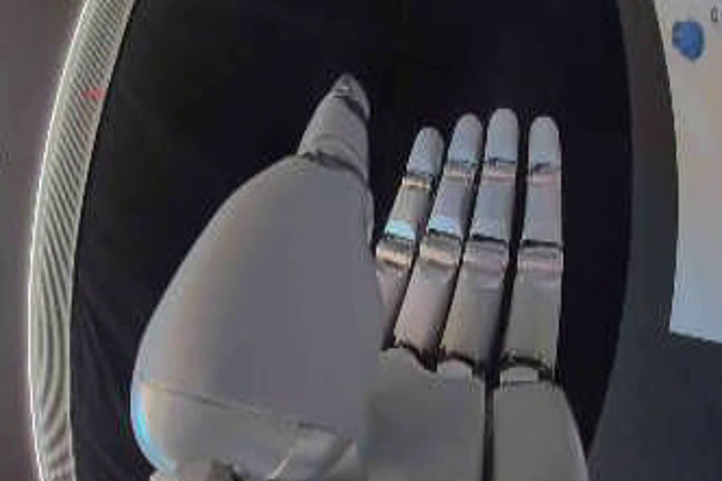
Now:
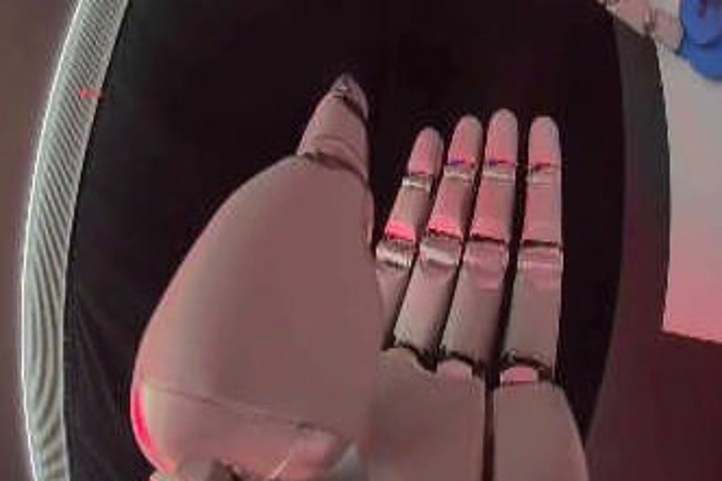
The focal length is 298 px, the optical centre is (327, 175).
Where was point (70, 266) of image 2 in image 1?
[76, 269]
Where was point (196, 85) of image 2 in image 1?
[201, 87]
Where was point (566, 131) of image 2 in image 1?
[566, 131]
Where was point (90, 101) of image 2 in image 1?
[96, 101]
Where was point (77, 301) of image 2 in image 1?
[83, 303]
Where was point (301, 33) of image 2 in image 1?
[304, 35]
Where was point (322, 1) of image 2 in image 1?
[326, 2]
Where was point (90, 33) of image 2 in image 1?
[95, 36]
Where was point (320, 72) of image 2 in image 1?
[322, 73]
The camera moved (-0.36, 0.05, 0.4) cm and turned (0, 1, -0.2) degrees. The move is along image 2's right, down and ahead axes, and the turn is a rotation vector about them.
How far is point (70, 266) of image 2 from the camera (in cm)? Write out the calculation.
In image 1: (76, 269)
Lens distortion: too large to triangulate
Depth ≈ 83.0 cm
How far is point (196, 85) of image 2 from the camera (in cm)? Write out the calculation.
In image 1: (201, 87)
Lens distortion: too large to triangulate
Depth ≈ 79.5 cm
